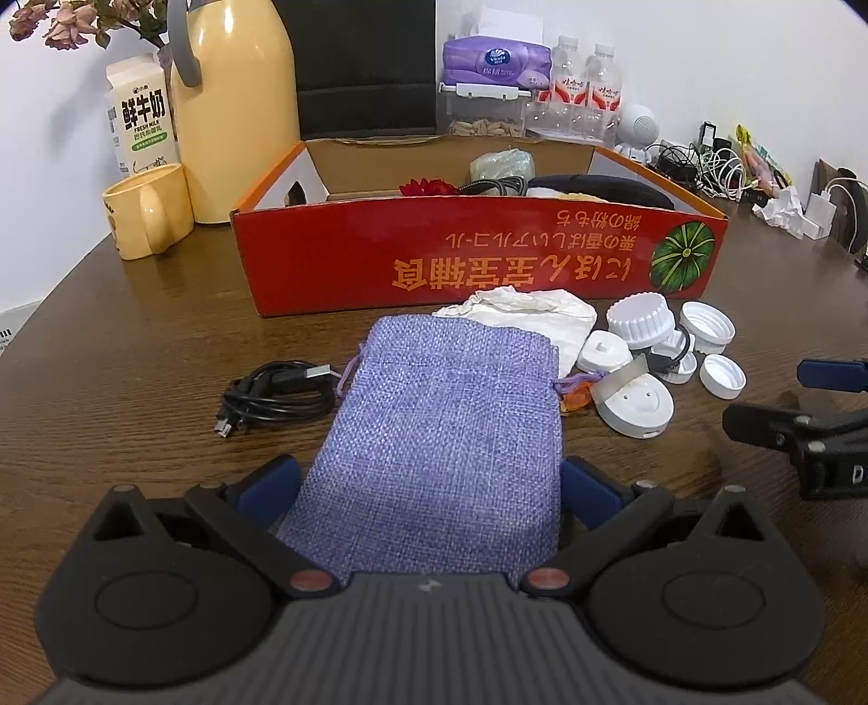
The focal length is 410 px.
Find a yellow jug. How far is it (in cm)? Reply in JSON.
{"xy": [233, 72], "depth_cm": 27.9}
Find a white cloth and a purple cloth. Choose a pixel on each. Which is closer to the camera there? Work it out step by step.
White cloth: at (556, 314), depth: about 23.0 cm
Purple cloth: at (435, 468), depth: about 14.3 cm
Compare the depths: 14.3 < 23.0
Answer: purple cloth
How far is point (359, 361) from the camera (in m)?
0.188
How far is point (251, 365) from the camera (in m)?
0.209
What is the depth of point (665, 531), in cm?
7.9
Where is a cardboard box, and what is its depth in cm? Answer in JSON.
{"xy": [353, 243], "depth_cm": 21.3}
